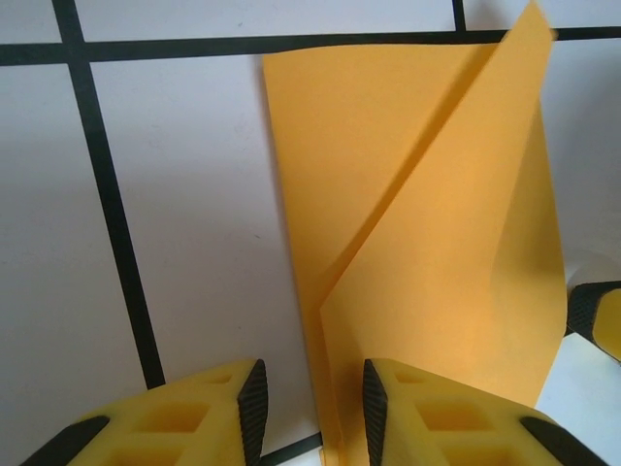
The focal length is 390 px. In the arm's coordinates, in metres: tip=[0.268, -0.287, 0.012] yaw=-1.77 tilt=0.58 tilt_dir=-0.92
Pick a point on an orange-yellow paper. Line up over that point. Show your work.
Orange-yellow paper: pixel (412, 159)
Going straight down, the gripper lands at: (307, 368)
Offset right in the image ~ 0.031 m
Offset up in the image ~ 0.055 m
Image right, in the arm's axes = (cos(yaw), sin(yaw)) = (cos(-1.77), sin(-1.77)) = (-0.198, -0.980)
Image up, in the arm's axes = (-sin(yaw), cos(yaw)) = (0.980, -0.198)
Move = offset right * image right + offset up * image up = 0.031 * (-0.198, -0.980) + 0.055 * (0.980, -0.198) = (0.048, -0.041) m
Goal = tip + move = (0.268, -0.287) + (0.048, -0.041) = (0.316, -0.328) m
Distance to move = sqrt(0.048**2 + (-0.041)**2) = 0.063 m
Lined up already (within 0.02 m)? 0.063 >= 0.02, so no
